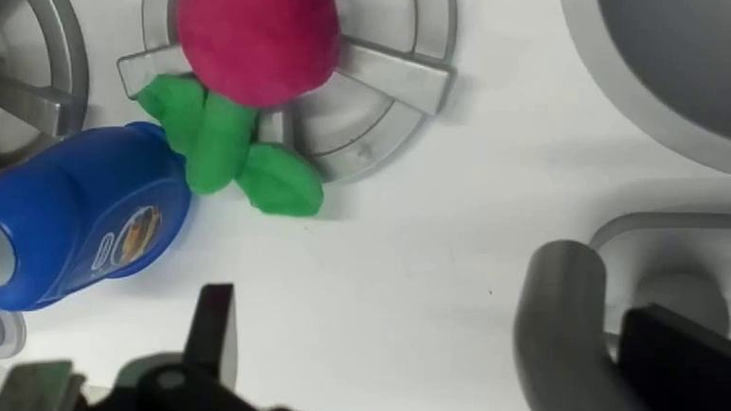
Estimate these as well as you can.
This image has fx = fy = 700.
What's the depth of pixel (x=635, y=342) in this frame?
15.8 centimeters.

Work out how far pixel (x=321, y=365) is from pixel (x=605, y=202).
15.5 centimeters.

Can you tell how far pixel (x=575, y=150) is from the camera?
29.4 centimeters.

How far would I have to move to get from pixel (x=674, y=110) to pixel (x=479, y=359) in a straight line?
13.6 centimeters.

